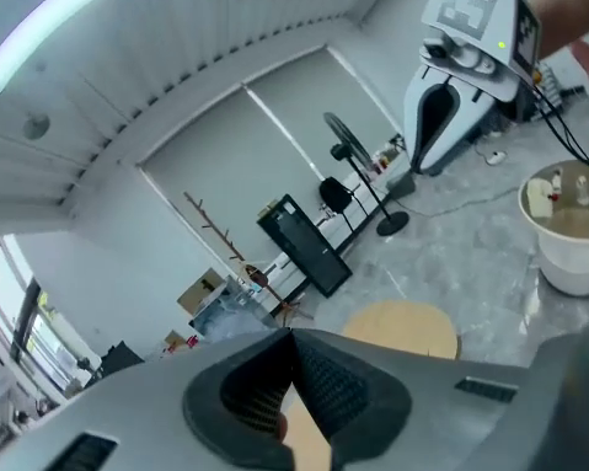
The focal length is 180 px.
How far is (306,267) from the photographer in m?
1.829

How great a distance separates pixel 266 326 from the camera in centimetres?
173.3

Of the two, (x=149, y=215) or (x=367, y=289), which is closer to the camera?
(x=367, y=289)

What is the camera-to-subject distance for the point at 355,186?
2750mm

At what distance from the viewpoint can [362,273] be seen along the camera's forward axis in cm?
186.0

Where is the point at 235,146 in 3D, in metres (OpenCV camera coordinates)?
(-0.766, -1.164, 2.244)

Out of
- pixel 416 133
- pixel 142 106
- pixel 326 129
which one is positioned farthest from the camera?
pixel 326 129

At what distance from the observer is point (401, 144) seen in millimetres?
2760

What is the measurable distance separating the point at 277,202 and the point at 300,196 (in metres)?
0.838

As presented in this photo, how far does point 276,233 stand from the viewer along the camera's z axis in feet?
5.647

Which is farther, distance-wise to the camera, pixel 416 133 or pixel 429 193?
pixel 429 193

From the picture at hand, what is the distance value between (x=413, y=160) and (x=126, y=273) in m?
2.786

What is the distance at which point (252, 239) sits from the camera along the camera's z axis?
2.380 m

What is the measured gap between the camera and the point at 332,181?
8.223ft

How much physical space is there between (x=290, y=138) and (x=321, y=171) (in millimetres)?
638

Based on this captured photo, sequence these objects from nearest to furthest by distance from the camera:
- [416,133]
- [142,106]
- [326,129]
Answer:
[416,133]
[142,106]
[326,129]

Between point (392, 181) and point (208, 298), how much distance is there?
9.384ft

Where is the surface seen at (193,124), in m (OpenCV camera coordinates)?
(-1.321, -1.471, 2.069)

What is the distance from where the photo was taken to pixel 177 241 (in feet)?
6.485

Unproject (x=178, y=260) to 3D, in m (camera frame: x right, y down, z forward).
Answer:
(-1.369, 0.291, 1.984)

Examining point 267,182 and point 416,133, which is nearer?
point 416,133

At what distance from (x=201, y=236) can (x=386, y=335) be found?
2203 millimetres

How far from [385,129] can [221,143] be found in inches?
105.97
